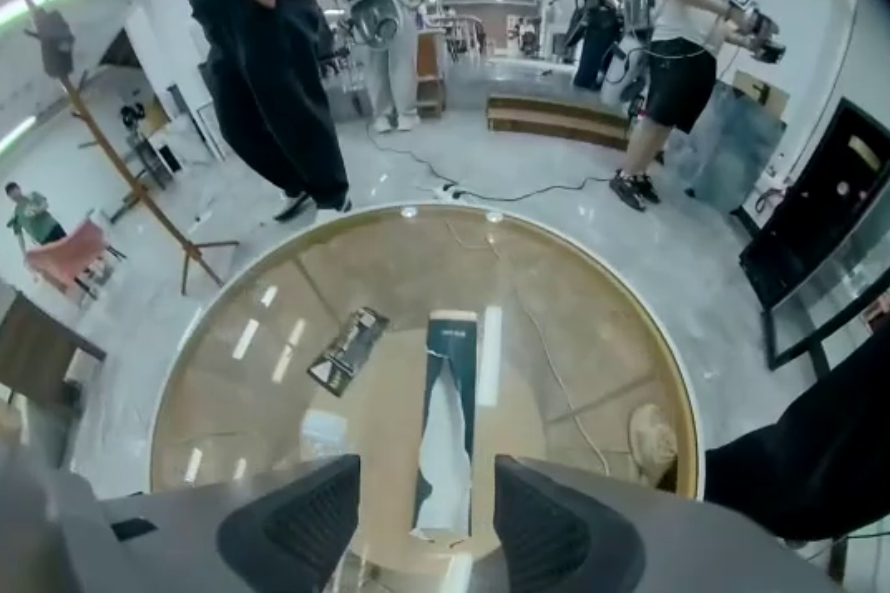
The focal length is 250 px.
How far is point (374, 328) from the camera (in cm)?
24.4
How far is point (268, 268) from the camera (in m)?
0.332
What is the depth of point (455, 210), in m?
0.346
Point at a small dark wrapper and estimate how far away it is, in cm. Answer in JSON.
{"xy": [344, 347], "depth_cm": 23.3}
